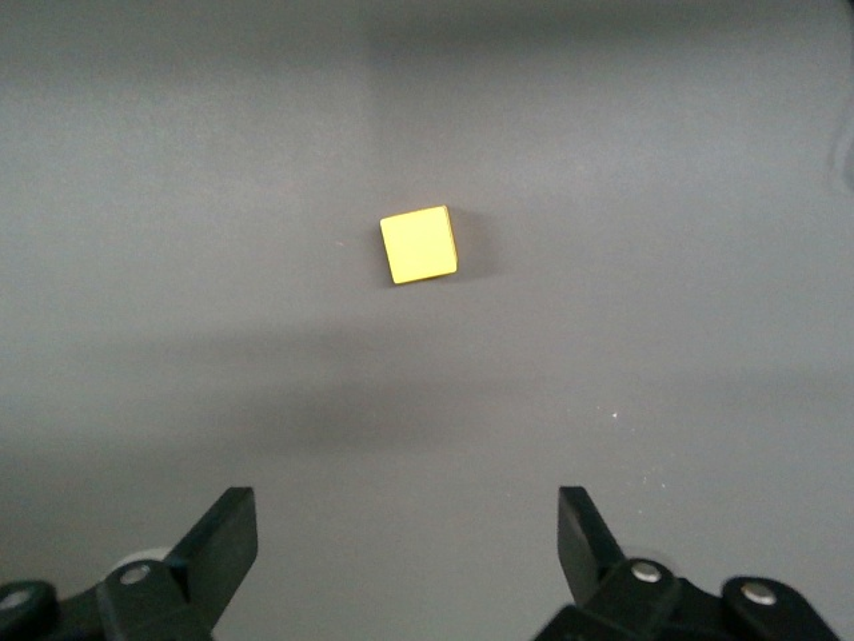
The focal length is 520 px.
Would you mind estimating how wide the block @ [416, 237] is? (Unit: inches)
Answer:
2.0 in wide.
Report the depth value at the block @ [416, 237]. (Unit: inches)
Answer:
15.2 in.
